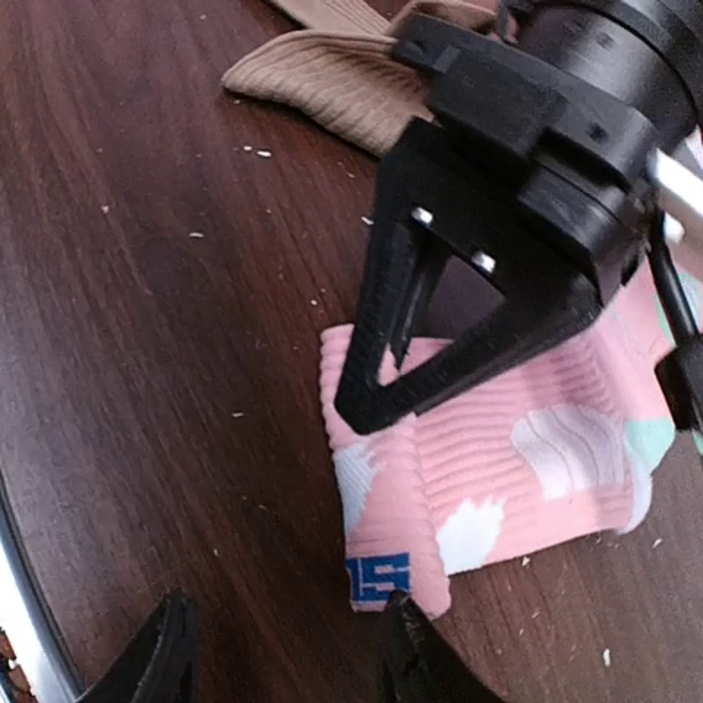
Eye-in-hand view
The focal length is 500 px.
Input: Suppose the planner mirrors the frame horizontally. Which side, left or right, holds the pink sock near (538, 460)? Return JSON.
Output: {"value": "left"}
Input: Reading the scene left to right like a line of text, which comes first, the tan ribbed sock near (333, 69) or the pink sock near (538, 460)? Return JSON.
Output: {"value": "the tan ribbed sock"}
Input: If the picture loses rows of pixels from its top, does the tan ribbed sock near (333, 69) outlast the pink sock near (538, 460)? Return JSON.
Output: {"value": "no"}
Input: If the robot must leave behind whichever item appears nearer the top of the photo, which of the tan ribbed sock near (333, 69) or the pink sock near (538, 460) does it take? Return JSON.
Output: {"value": "the pink sock"}
